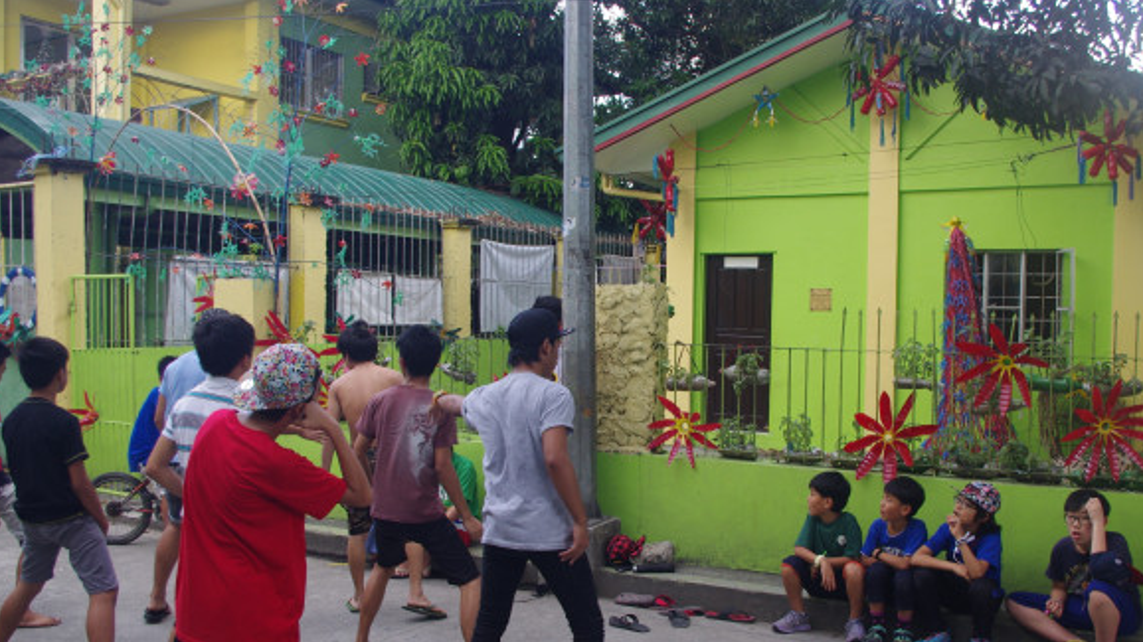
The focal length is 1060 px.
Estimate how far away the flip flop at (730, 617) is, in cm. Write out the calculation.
Endpoints: (704, 613), (756, 619)
Actual size ~ 30.4 cm
Size in the image = sqrt((756 - 704)**2 + (619 - 613)**2) = 52 px
Depth = focal length * actual size / size in the image = 1060 * 30.4 / 52 = 619.7 cm
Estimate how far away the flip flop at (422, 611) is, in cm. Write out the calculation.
Endpoints: (404, 610), (446, 613)
Actual size ~ 25.1 cm
Size in the image = sqrt((446 - 404)**2 + (613 - 610)**2) = 42 px
Depth = focal length * actual size / size in the image = 1060 * 25.1 / 42 = 633.5 cm
